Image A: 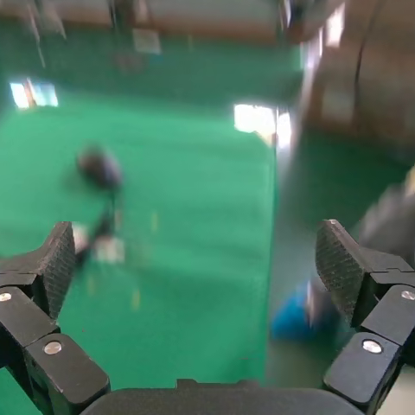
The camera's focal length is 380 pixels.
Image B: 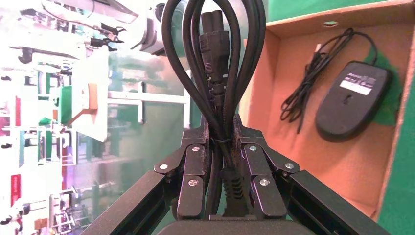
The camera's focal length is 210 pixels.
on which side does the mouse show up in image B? right
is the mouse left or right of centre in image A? left
